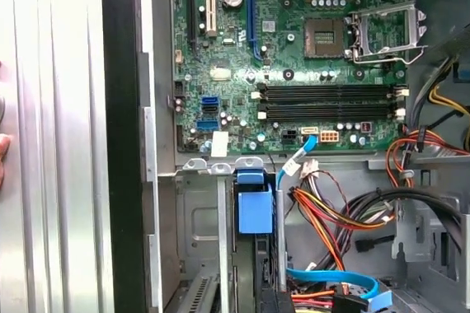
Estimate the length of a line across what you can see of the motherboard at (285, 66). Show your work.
Real span ≈ 24.4 cm
Edges: (175, 66), (405, 66)
Span in pixels = 405 - 175 = 230 px
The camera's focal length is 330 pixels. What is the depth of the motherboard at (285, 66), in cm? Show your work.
Depth = focal length × real span / span in pixels = 330 × 24.4 / 230 = 35.0 cm
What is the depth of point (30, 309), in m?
0.366
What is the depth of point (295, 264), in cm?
36.7
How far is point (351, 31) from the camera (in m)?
0.344
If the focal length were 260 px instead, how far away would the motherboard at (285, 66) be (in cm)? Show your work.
Depth = focal length × real span / span in pixels = 260 × 24.4 / 230 = 27.6 cm
